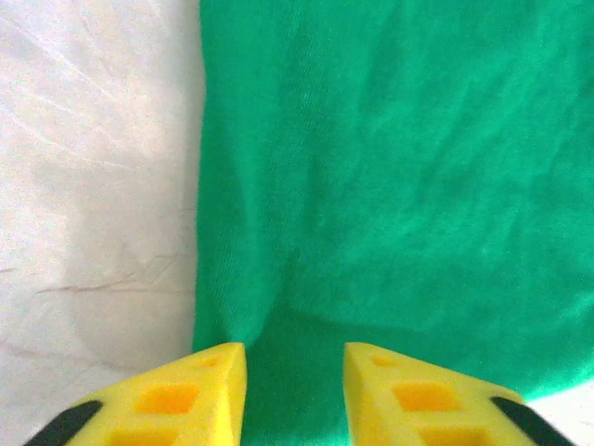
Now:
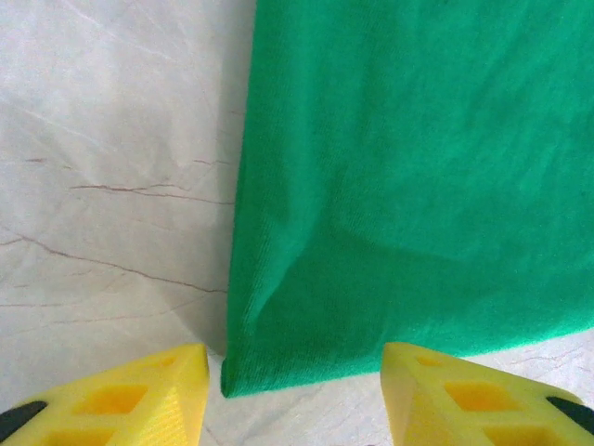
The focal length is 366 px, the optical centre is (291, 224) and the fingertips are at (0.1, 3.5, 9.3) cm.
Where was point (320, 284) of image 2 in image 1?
[280, 365]
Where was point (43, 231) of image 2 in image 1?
[11, 333]
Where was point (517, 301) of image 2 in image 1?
[489, 366]
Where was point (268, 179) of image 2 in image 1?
[223, 270]
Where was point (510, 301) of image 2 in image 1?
[482, 367]
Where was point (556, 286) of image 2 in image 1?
[531, 347]
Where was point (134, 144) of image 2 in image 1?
[98, 248]
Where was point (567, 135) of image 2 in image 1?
[527, 198]
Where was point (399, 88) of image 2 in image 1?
[345, 178]
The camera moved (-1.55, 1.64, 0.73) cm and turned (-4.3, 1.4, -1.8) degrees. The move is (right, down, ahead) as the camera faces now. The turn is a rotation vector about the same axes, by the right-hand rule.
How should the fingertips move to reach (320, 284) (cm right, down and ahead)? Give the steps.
Match in image 1: (280, 365)
Lens distortion: small
Without the rotation = (280, 365) rotated by (4.3, -1.4, 1.8) degrees = (268, 334)
Parallax in x = 268 - 320 = -52 px
Pixels from centre = 268 - 291 = -23 px
Depth = (focal length * move right - pixels from centre * move ahead) / parallax = (366 * (-1.55) - (-23) * 0.73) / (-52) = (-567.3 - (-16.79)) / (-52) = -550.51 / (-52) = 10.6 cm
Right of the camera = (x - centre x) * depth / focal length = (320 - 291) * 10.6 / 366 = 0.8 cm
Down from the camera = (y - centre y) * depth / focal length = (284 - 224) * 10.6 / 366 = 1.7 cm
From the fingertips = (right, down, depth) - fingertips = (0.8, 1.7, 10.6) - (0.1, 3.5, 9.3) = (0.7, -1.8, 1.3) cm
Between the fingers? no
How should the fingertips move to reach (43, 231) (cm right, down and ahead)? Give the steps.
Match in image 1: (11, 333)
Lens distortion: small
Without the rotation = (11, 333) rotated by (4.3, -1.4, 1.8) degrees = (-1, 297)
Parallax in y = 297 - 231 = 66 px
Pixels from centre = 297 - 224 = 73 px
Depth = (focal length * move down - pixels from centre * move ahead) / parallax = (366 * 1.64 - 73 * 0.73) / 66 = (600.24 - 53.29) / 66 = 546.95 / 66 = 8.3 cm
Right of the camera = (x - centre x) * depth / focal length = (43 - 291) * 8.3 / 366 = -5.6 cm
Down from the camera = (y - centre y) * depth / focal length = (231 - 224) * 8.3 / 366 = 0.2 cm
From the fingertips = (right, down, depth) - fingertips = (-5.6, 0.2, 8.3) - (0.1, 3.5, 9.3) = (-5.7, -3.3, -1.0) cm
Between the fingers? no
